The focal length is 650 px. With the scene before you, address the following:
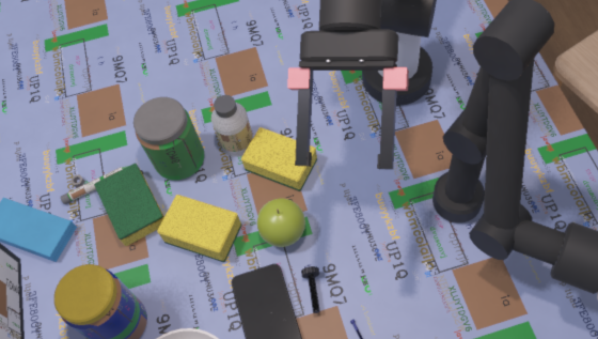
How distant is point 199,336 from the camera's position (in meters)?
0.817

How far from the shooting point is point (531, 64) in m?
0.597

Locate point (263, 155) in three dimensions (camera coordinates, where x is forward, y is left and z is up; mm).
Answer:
(935, 51, 20)

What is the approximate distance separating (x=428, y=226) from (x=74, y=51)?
65.4cm

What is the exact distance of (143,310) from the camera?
0.855 m

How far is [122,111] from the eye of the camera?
1039 mm

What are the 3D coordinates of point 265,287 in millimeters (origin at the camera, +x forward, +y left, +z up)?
(867, 44, -155)

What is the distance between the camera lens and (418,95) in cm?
98.2

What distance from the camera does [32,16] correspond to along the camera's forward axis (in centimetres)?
115.6

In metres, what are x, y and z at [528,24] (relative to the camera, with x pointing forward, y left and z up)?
(0.571, -0.203, 0.129)

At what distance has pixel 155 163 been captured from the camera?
929 millimetres

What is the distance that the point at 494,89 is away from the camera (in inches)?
24.45

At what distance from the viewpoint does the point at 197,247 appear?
0.881 meters
